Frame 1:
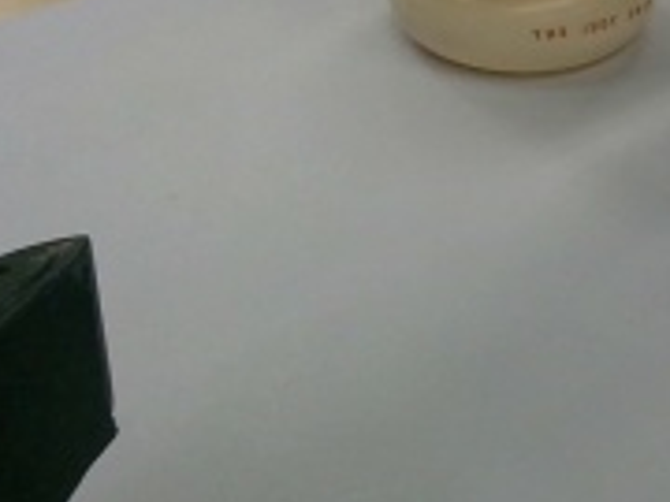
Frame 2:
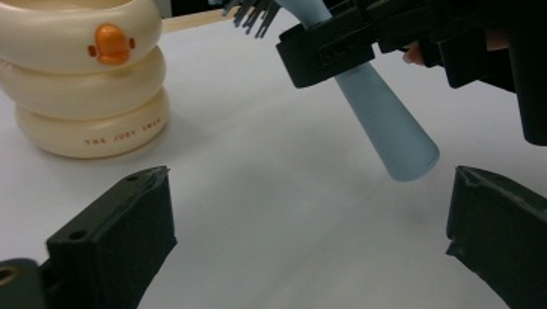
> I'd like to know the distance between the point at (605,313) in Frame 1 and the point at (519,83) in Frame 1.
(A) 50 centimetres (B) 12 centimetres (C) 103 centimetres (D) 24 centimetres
B
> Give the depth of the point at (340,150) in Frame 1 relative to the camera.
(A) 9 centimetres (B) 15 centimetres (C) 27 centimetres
C
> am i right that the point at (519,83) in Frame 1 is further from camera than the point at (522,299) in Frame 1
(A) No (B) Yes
B
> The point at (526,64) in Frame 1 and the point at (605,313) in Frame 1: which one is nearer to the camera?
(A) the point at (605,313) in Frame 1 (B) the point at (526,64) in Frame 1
A
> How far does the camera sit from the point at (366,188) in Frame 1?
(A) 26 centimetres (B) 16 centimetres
A
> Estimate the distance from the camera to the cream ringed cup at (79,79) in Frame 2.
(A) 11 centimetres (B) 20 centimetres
B
